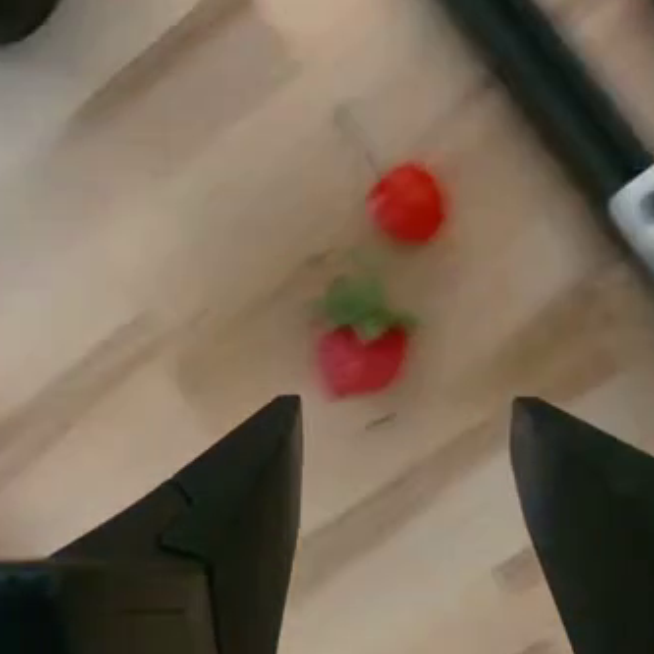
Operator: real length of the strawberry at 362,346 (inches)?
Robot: 1.5 inches.
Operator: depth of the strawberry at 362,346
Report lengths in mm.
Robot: 208 millimetres.
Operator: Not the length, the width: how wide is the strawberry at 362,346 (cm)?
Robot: 2.7 centimetres.
